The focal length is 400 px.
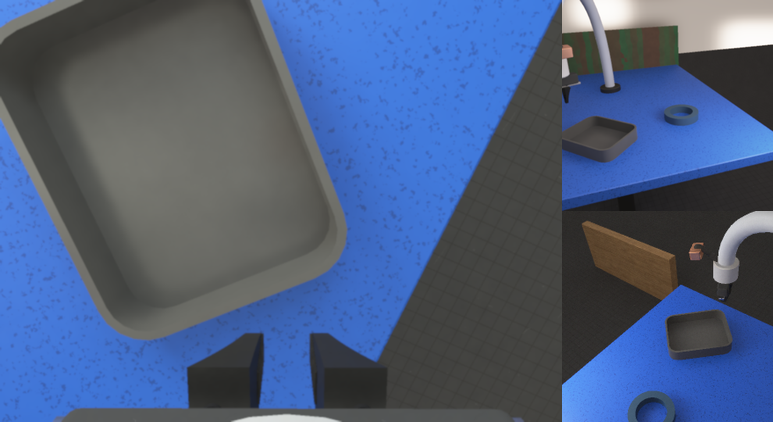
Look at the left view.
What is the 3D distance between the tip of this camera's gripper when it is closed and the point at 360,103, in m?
0.157

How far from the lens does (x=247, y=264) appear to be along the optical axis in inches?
9.98

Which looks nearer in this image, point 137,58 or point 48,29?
point 48,29

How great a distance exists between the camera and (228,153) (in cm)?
24.2

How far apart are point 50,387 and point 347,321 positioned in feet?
0.669

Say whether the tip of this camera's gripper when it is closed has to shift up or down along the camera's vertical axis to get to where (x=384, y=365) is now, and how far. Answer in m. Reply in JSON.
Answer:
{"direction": "down", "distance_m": 0.362}

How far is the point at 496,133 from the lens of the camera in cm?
96.8

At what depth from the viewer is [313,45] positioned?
0.235m

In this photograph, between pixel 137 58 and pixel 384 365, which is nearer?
pixel 137 58

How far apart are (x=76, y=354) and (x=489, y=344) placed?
107.8 cm

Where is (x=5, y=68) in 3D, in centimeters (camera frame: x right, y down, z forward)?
(-14.6, -7.5, 21.1)

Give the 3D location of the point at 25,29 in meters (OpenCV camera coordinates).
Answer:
(-0.130, -0.092, 0.203)

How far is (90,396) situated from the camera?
0.889 feet

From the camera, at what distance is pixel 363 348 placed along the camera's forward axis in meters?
0.266

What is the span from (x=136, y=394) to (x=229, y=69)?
0.221 meters

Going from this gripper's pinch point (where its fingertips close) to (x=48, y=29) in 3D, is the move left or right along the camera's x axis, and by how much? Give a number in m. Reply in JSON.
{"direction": "left", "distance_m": 0.125}

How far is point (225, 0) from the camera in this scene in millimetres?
228

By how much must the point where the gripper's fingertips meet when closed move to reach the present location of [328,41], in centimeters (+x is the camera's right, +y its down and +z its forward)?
(2.6, -14.8, 9.3)

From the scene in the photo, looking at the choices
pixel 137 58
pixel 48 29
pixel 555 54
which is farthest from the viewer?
pixel 555 54

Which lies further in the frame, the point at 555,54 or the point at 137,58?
the point at 555,54

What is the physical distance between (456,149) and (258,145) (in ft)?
0.399

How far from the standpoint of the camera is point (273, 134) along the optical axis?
24.1 cm

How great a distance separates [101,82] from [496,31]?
9.21 inches

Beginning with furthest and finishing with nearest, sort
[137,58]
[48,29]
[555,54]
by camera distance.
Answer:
[555,54] > [137,58] > [48,29]

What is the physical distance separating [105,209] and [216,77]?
10.6 cm

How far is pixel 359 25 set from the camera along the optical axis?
234 mm

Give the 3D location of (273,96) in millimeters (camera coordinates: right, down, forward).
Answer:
(-5, -68, 237)
